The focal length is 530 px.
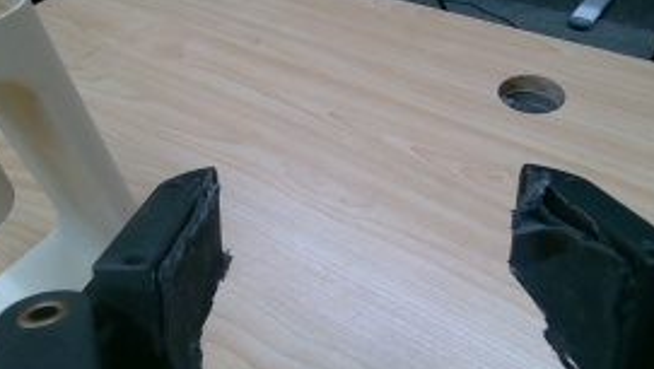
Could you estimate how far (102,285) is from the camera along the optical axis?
0.068m

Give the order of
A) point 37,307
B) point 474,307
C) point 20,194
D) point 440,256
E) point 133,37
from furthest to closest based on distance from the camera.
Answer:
point 133,37 > point 20,194 > point 440,256 > point 474,307 > point 37,307

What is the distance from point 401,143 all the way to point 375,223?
7.6 centimetres

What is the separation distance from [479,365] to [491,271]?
58 millimetres

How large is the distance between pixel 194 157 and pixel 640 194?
12.08 inches

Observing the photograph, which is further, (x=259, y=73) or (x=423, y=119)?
(x=259, y=73)

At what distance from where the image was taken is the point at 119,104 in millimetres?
450

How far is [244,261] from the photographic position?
1.072 ft

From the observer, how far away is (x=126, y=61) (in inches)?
19.58

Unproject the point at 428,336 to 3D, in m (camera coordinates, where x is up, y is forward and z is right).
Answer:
(-0.081, 0.282, 0.054)

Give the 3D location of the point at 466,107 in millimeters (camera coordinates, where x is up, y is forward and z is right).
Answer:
(60, 405, 108)

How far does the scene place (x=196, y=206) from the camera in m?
0.089

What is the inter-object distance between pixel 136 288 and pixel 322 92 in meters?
0.379

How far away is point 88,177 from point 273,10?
357 millimetres

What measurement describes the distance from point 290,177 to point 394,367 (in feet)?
0.501

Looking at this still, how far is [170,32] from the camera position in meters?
0.528

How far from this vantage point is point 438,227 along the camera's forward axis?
33.0cm

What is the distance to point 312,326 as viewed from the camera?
0.292 metres

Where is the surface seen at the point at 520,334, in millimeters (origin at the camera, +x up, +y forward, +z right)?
(-78, 278, 101)

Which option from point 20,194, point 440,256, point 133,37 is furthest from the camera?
point 133,37

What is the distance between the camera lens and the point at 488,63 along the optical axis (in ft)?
1.444

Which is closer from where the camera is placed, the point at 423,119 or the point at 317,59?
the point at 423,119

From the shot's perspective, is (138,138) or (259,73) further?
(259,73)
